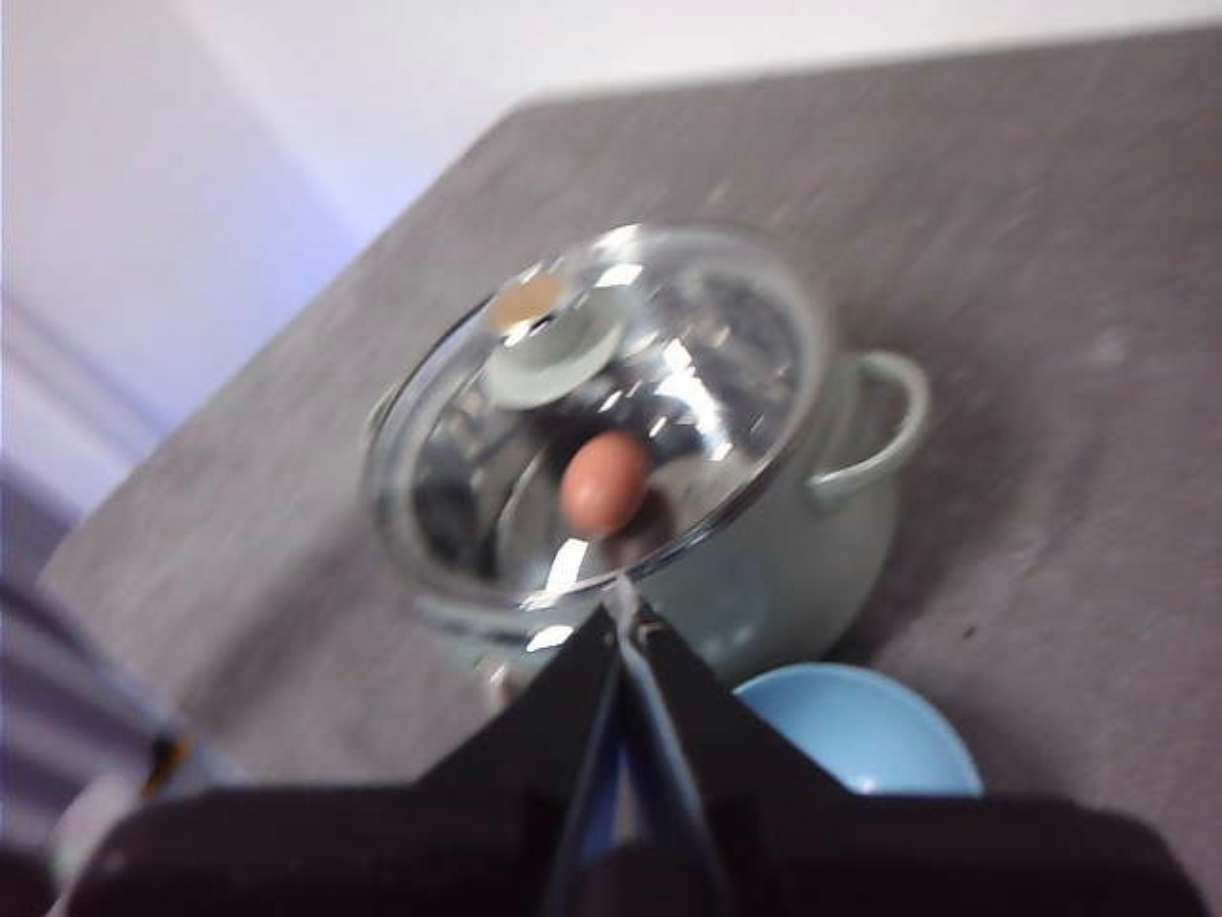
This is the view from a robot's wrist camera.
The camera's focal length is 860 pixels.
Of the brown egg and the lid, the more compact one in real life is the brown egg.
The answer for where the brown egg is vertically in the image relative to the lid is down.
